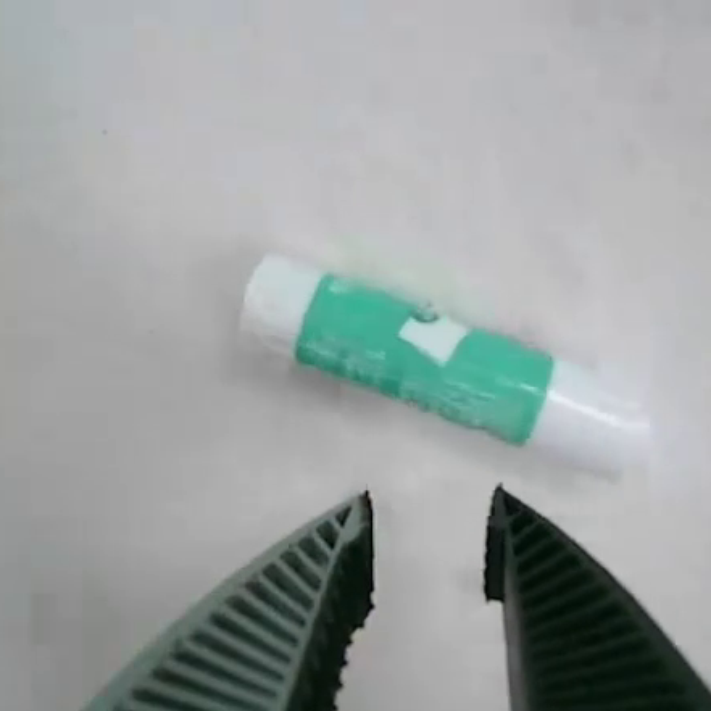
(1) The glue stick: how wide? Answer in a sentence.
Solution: I'd put it at 1.9 cm.
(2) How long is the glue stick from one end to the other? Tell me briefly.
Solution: Best guess, 8.6 cm.
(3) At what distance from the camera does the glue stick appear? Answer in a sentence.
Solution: I'd say 14.1 cm.
